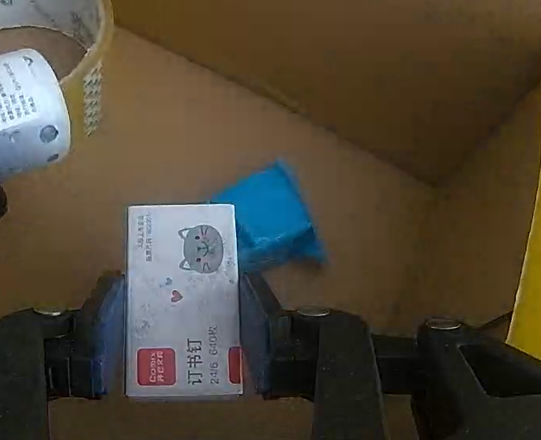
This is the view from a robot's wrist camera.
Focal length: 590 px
[INFO] distance from camera to the surface at (180, 359): 13.8 centimetres.
[INFO] 3D distance between the surface at (242, 236) and the surface at (239, 343): 7.2 centimetres.
[INFO] 3D distance between the surface at (251, 176) and the surface at (24, 281): 9.3 centimetres.
[INFO] the surface at (239, 343) observed depth: 14.1 centimetres.
[INFO] direct distance the surface at (180, 359)–the surface at (395, 1): 13.5 centimetres.
[INFO] the surface at (395, 1) z-depth: 18.9 centimetres.
